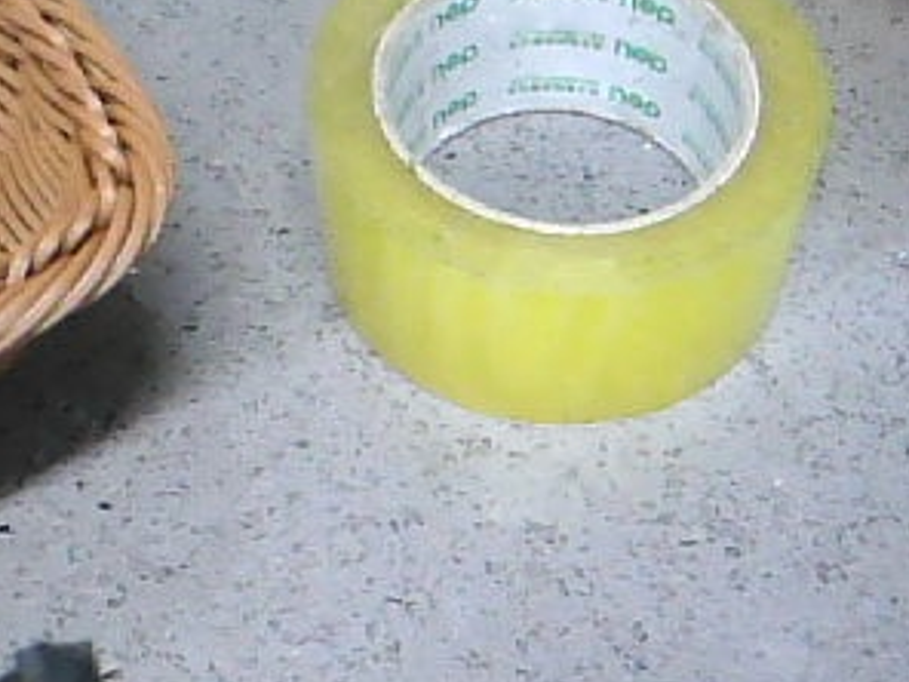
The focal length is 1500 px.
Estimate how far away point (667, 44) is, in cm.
34.9
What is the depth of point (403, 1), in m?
0.328
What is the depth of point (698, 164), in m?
0.364
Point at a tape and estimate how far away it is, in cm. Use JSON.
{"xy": [594, 13], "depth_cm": 35.1}
